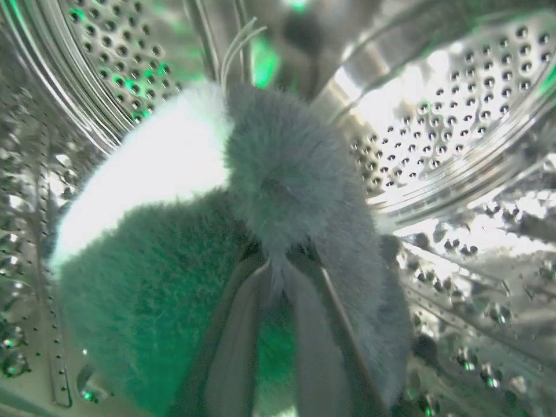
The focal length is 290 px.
Is the drum near (494, 98) more distant from the camera than 4 inches? Answer yes or no. If it isn't there, say "unknown". -> yes
